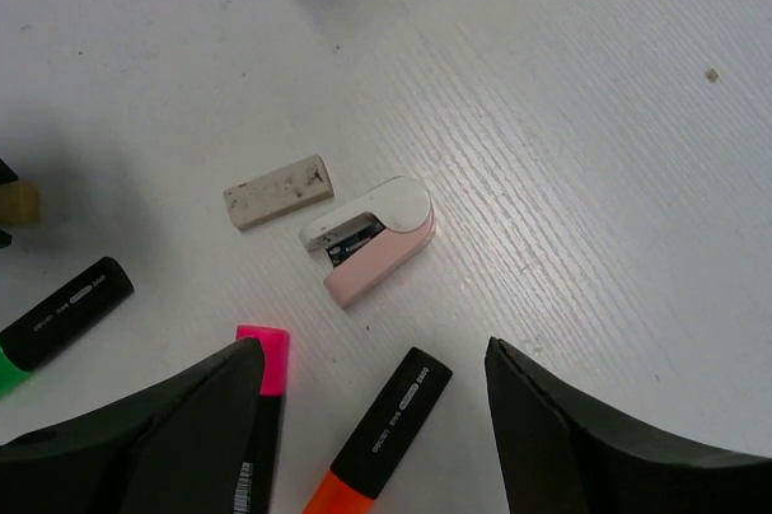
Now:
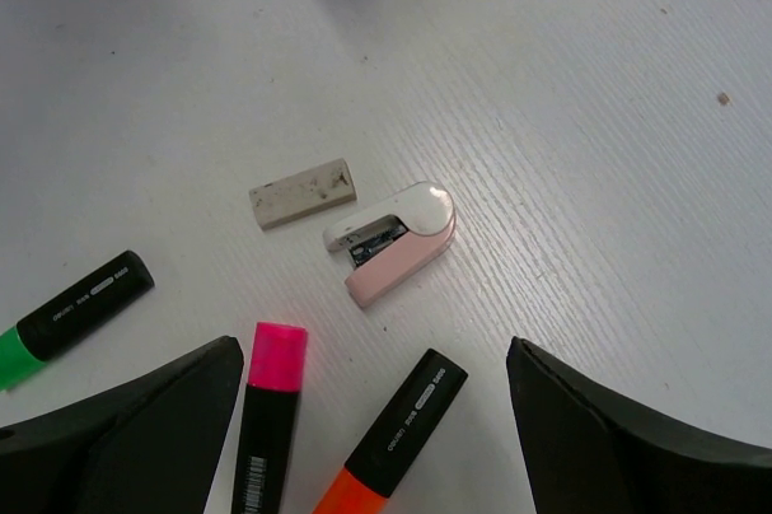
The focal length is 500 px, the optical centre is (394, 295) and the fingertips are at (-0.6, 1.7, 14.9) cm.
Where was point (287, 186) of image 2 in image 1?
[262, 185]
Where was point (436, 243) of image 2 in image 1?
[416, 239]
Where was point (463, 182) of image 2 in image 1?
[442, 174]
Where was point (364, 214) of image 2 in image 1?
[339, 212]
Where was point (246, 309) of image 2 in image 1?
[227, 312]
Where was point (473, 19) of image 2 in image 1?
[449, 2]
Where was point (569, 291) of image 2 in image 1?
[554, 283]
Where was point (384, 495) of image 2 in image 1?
[371, 497]
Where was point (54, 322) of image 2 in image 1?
[35, 332]
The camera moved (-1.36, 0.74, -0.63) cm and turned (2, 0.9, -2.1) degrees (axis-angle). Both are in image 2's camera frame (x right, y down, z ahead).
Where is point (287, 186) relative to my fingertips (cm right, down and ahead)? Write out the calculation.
Match in image 1: (262, 185)
Lens distortion: small
Corrected for the turn = (262, 185) rotated by (-2, -0.9, 2.1) degrees = (258, 198)
Disparity in x = 258 - 287 = -29 px
Pixels from centre = 258 - 394 = -136 px
Depth = (focal length * move right - pixels from centre * move ahead) / disparity = (500 * (-1.36) - (-136) * (-0.63)) / (-29) = (-680 - 85.68) / (-29) = -765.68 / (-29) = 26.4 cm
Right of the camera = (x - centre x) * depth / focal length = (287 - 394) * 26.4 / 500 = -5.6 cm
Down from the camera = (y - centre y) * depth / focal length = (186 - 295) * 26.4 / 500 = -5.8 cm
From the fingertips = (right, down, depth) - fingertips = (-5.6, -5.8, 26.4) - (-0.6, 1.7, 14.9) = (-5.0, -7.5, 11.5) cm
Would the fingertips close on that exact spot? no
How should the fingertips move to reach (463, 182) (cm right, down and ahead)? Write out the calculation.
Match in image 1: (442, 174)
Lens distortion: small
Corrected for the turn = (442, 174) rotated by (-2, -0.9, 2.1) degrees = (438, 194)
Disparity in x = 438 - 463 = -25 px
Pixels from centre = 438 - 394 = 44 px
Depth = (focal length * move right - pixels from centre * move ahead) / disparity = (500 * (-1.36) - 44 * (-0.63)) / (-25) = (-680 - (-27.72)) / (-25) = -652.28 / (-25) = 26.1 cm
Right of the camera = (x - centre x) * depth / focal length = (463 - 394) * 26.1 / 500 = 3.6 cm
Down from the camera = (y - centre y) * depth / focal length = (182 - 295) * 26.1 / 500 = -5.9 cm
From the fingertips = (right, down, depth) - fingertips = (3.6, -5.9, 26.1) - (-0.6, 1.7, 14.9) = (4.2, -7.6, 11.2) cm
Would the fingertips close on that exact spot? no
